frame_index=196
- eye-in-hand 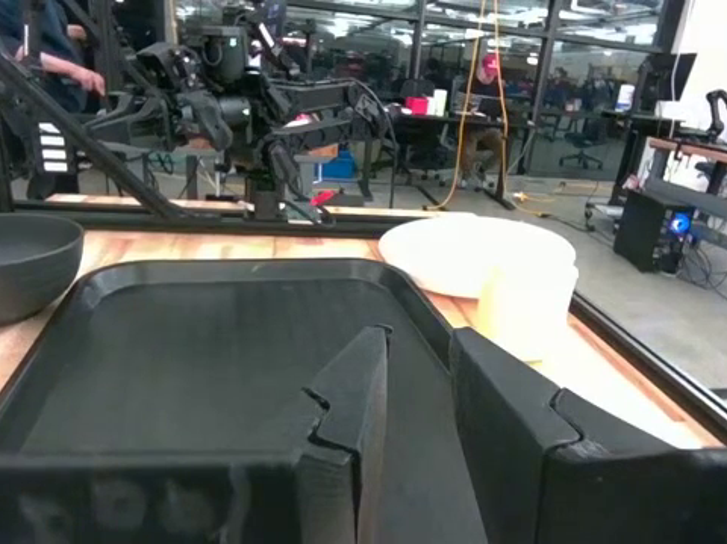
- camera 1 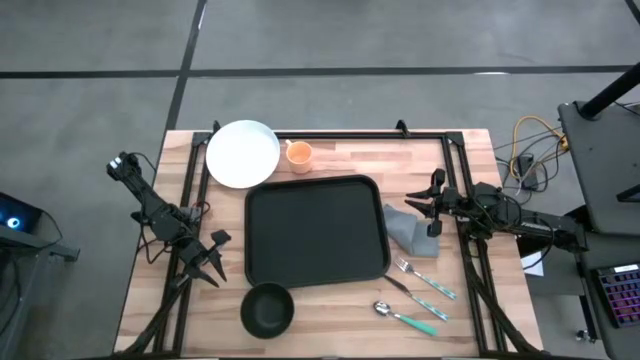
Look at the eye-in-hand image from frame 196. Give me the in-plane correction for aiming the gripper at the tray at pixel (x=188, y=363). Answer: left 0.172m; down 0.159m
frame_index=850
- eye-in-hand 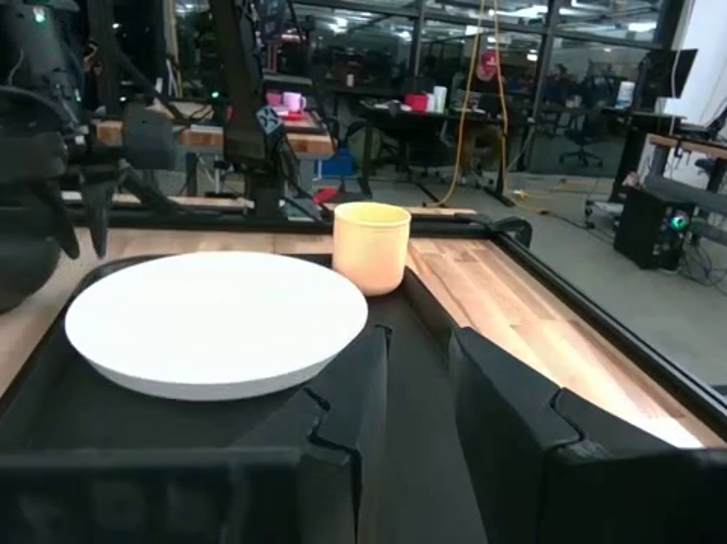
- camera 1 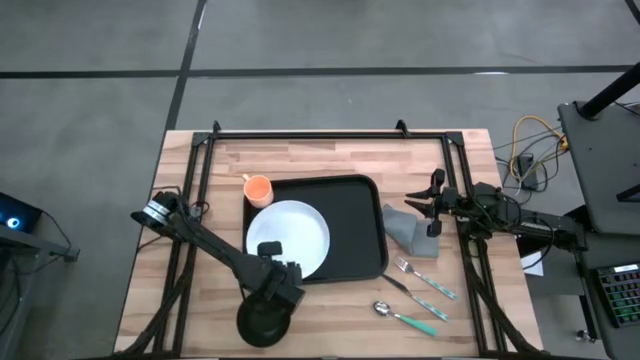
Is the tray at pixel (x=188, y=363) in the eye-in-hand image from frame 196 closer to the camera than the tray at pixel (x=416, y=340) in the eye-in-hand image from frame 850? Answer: yep
